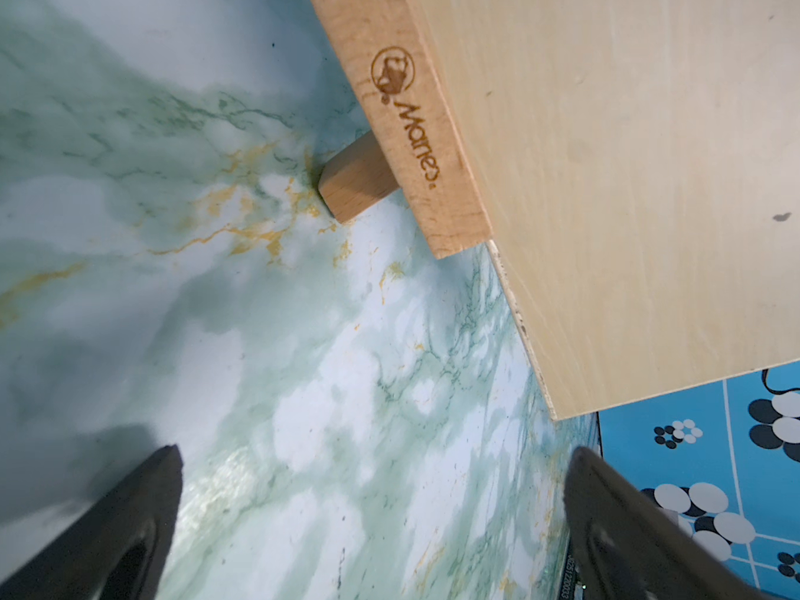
The forward offset of the plywood board @ (675, 62) from the gripper's fingertips along the gripper's axis is 5.7 centimetres.
Measured in the wrist cam image, the plywood board @ (675, 62)'s vertical distance from the end effector's aim line is 8.1 centimetres up.
For the fingers to line up with the plywood board @ (675, 62), the hand should shift 8.6 centimetres to the right.
